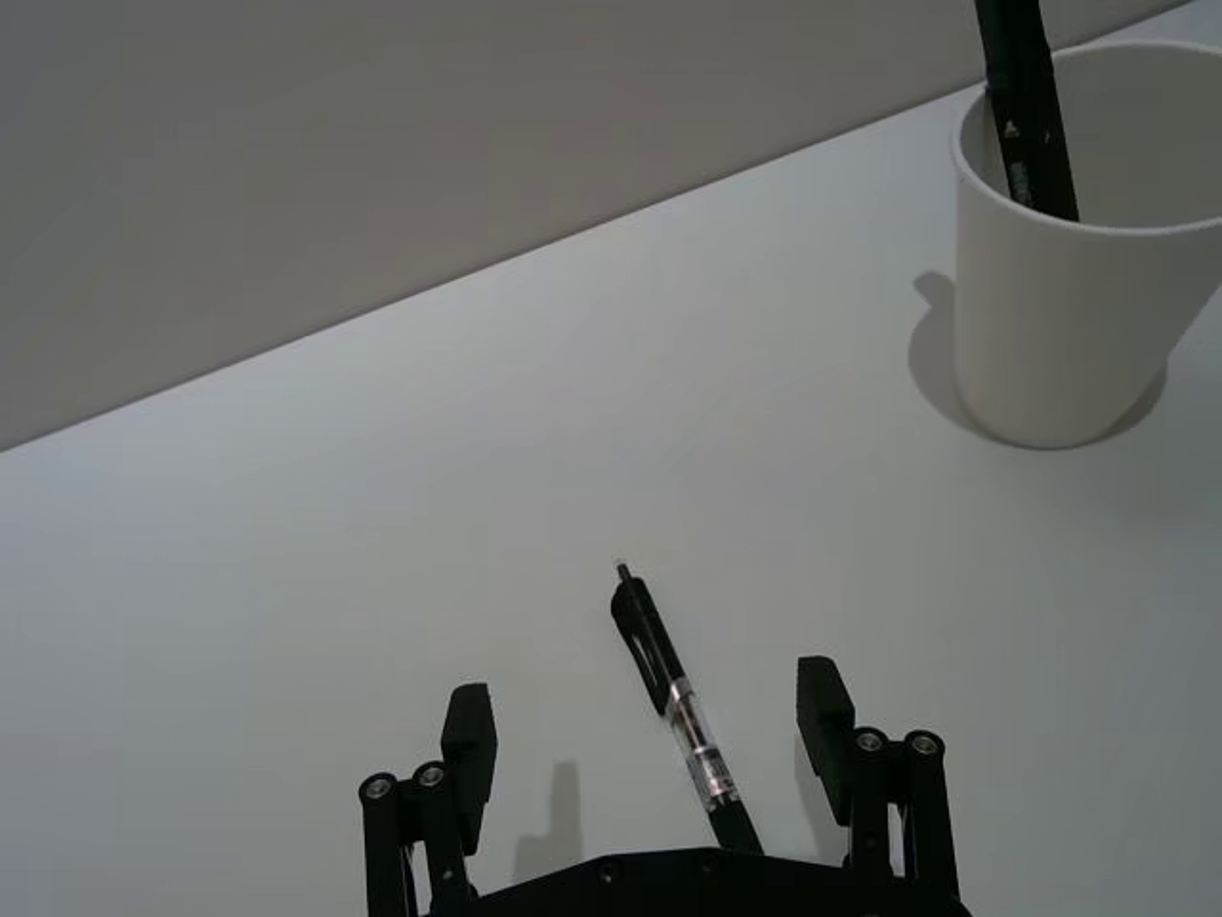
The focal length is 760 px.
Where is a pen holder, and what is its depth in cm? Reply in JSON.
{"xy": [1072, 310], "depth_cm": 21.4}
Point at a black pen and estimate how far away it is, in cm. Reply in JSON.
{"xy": [1024, 104], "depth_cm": 22.2}
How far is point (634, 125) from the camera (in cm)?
38.1
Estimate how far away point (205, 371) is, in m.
0.41
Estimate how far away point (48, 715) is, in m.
0.30
